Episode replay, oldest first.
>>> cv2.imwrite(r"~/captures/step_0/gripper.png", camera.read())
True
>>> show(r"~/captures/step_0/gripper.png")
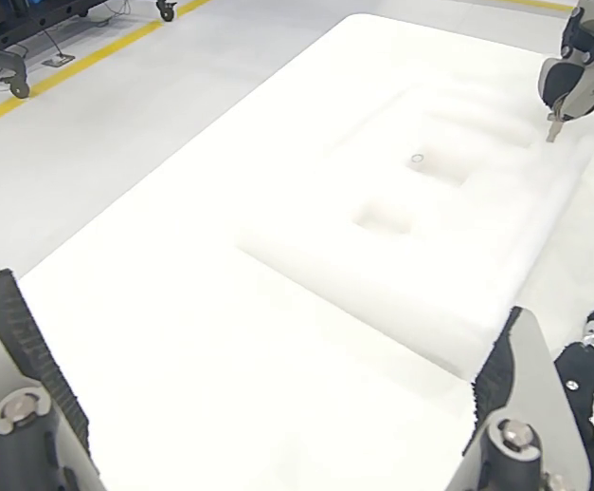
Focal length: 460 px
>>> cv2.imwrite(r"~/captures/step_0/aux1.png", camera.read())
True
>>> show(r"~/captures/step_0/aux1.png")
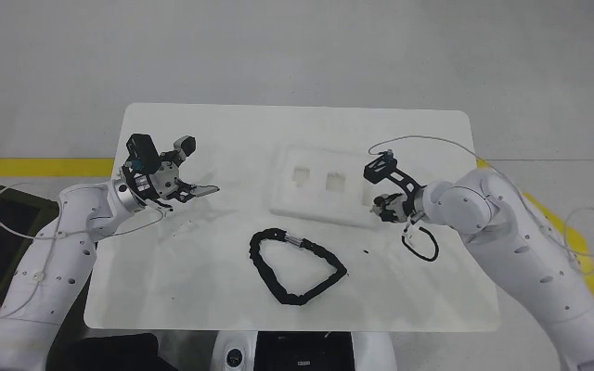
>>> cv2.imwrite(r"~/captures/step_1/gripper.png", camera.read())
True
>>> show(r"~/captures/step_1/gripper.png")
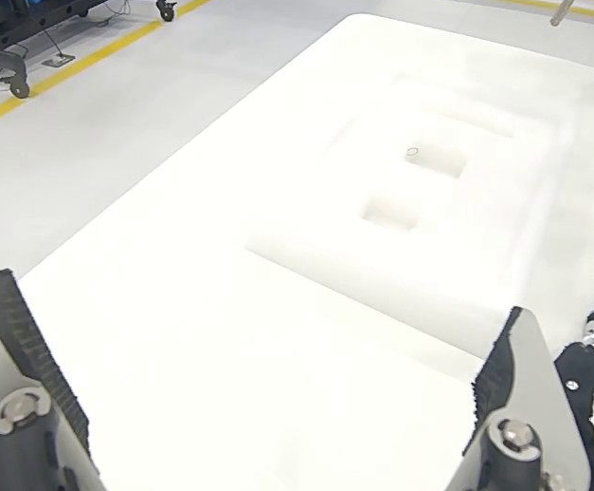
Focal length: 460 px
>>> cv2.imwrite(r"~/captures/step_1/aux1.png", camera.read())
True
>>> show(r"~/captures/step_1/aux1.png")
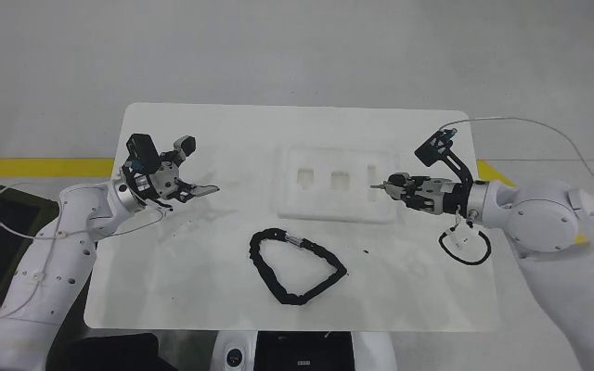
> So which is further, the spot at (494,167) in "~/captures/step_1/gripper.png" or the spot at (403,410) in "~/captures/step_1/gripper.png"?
spot at (494,167) in "~/captures/step_1/gripper.png"
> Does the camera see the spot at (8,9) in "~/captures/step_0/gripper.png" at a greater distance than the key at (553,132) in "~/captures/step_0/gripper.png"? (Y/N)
Y
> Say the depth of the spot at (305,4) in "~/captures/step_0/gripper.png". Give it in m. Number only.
2.66
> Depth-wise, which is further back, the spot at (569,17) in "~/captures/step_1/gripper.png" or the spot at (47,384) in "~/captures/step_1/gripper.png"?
spot at (569,17) in "~/captures/step_1/gripper.png"
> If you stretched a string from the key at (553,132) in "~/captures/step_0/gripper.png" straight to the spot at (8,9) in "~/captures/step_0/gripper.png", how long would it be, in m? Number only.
2.54
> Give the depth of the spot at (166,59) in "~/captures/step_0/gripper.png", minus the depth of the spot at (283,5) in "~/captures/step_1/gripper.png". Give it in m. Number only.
-0.52
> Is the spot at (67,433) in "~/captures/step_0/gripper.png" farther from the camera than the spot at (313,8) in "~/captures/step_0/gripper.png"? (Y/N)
N
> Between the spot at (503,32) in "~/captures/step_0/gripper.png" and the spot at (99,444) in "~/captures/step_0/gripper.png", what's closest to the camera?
spot at (99,444) in "~/captures/step_0/gripper.png"
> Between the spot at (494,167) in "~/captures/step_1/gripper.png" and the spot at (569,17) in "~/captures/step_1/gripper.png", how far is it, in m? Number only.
2.77
